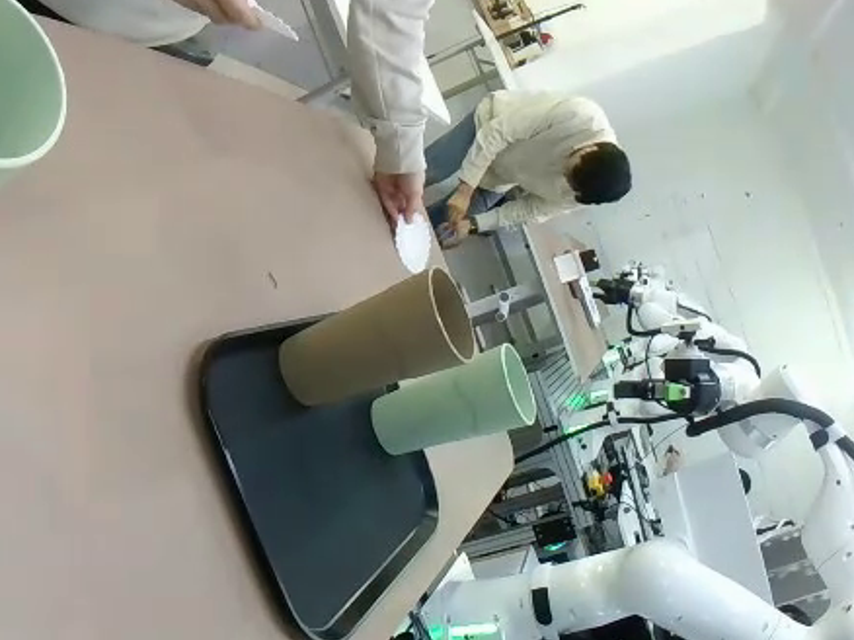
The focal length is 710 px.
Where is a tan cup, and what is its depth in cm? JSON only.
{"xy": [408, 332], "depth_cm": 55.2}
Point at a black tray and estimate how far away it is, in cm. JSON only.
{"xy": [340, 512], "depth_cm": 64.0}
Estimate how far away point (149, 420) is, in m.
0.447
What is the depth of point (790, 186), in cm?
423.5
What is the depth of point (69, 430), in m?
0.381
